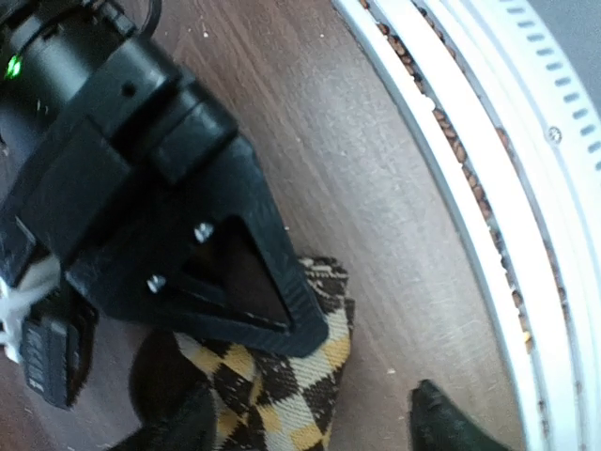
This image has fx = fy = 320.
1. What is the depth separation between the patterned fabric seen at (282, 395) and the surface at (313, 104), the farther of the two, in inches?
1.5
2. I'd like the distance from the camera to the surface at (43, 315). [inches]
3.1
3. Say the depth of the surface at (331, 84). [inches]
5.7
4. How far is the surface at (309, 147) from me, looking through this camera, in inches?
5.7
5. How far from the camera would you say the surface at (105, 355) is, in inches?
5.8
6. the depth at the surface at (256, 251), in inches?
3.5
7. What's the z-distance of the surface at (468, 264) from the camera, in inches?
5.5
